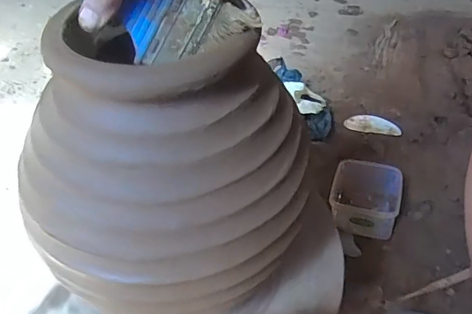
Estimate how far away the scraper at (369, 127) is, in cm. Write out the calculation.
Edges: (343, 122), (400, 128)
Physical size ≈ 15.2 cm
Size in the image = √((400 - 343)² + (128 - 122)²) = 57 px
Focal length ≈ 450 px
Depth = focal length · physical size / size in the image = 450 · 15.2 / 57 = 120.0 cm
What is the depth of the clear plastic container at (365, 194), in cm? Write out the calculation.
Edges: (374, 162), (359, 236)
Physical size ≈ 15.8 cm
Size in the image = √((374 - 359)² + (236 - 162)²) = 76 px
Depth = focal length · physical size / size in the image = 450 · 15.8 / 76 = 93.6 cm
